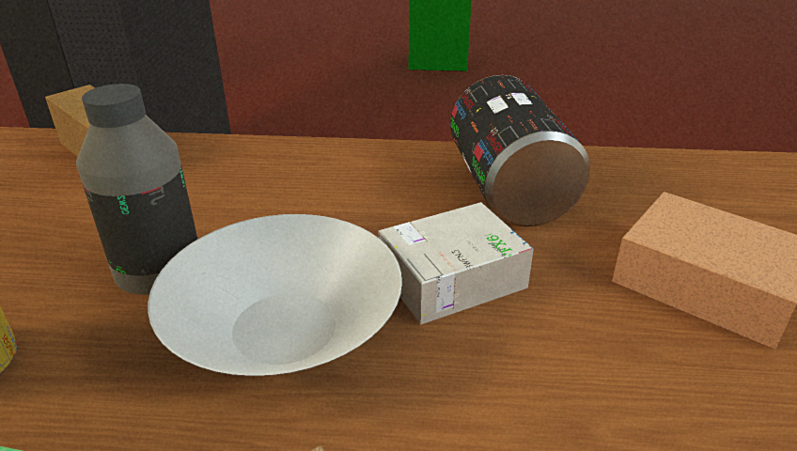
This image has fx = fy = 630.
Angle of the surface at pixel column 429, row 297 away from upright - 0 deg
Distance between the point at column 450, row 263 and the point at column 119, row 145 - 0.193 meters
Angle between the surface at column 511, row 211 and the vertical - 0 deg
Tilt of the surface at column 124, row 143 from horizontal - 58 deg
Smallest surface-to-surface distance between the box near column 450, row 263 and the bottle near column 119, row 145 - 0.116 meters
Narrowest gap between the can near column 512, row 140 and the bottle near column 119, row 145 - 0.190 meters
